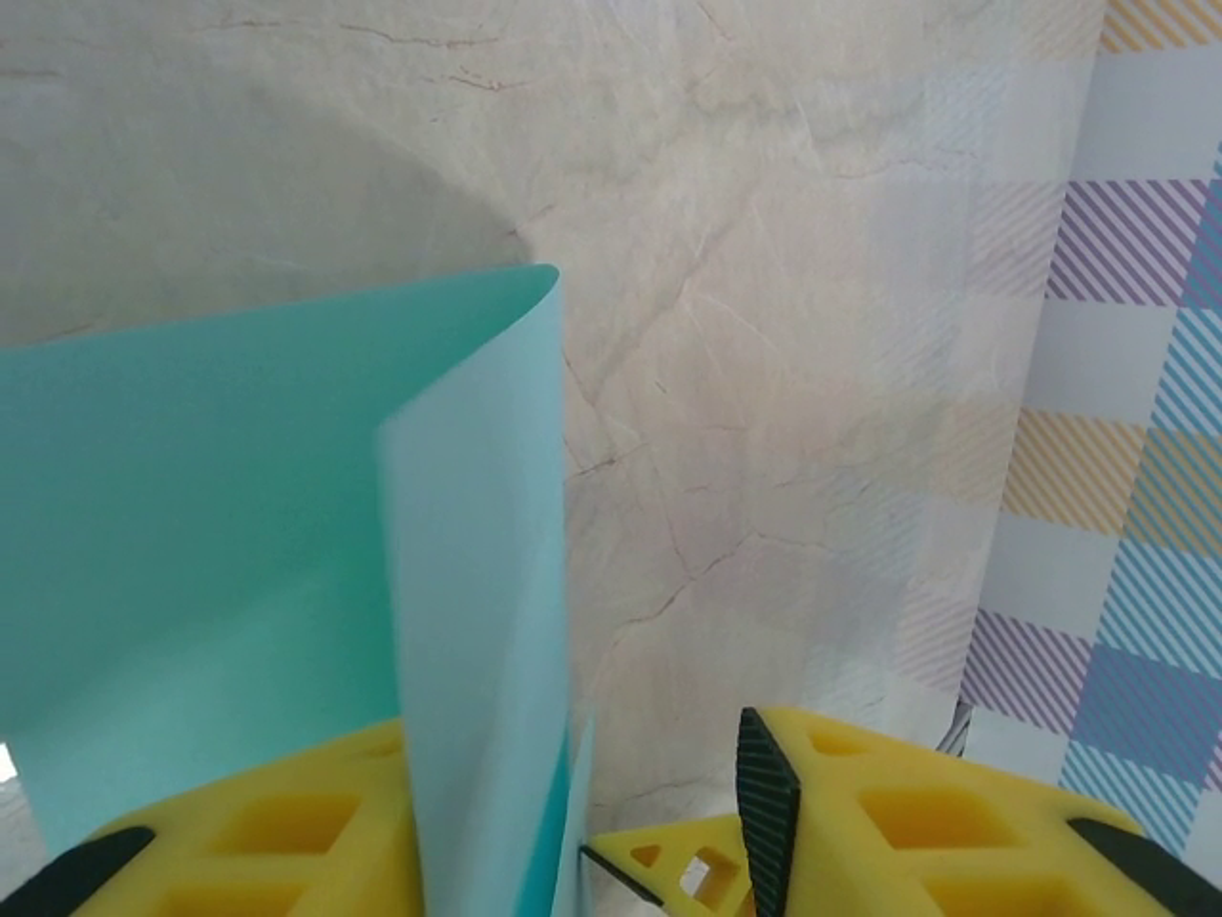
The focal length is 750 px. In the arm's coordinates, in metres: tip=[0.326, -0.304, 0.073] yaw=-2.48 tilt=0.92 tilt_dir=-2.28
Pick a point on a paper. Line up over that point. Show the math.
Paper: at (197, 597)
Where the gripper would land: (351, 619)
Gap right in the picture ~ -0.022 m
Gap up in the picture ~ 0.014 m
Picture right, in the arm's axes = (cos(yaw), sin(yaw)) = (cos(-2.48), sin(-2.48)) = (-0.789, -0.614)
Picture up, in the arm's axes = (-sin(yaw), cos(yaw)) = (0.614, -0.789)
Move = gap right * picture right + gap up * picture up = -0.022 * (-0.789, -0.614) + 0.014 * (0.614, -0.789) = (0.026, 0.002) m
New position = tip + move = (0.326, -0.304) + (0.026, 0.002) = (0.352, -0.302) m
Distance to move = sqrt(0.026**2 + 0.002**2) = 0.026 m
Lined up before moving (within 0.02 m)? 0.026 >= 0.02, so no
